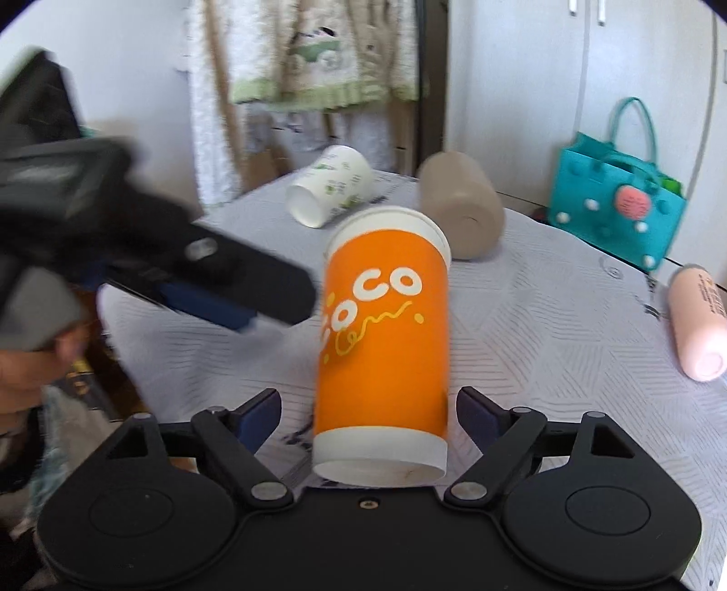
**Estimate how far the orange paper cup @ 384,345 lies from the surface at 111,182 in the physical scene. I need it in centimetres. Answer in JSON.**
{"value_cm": 9.9}

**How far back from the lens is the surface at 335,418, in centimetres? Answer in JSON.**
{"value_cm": 11.0}

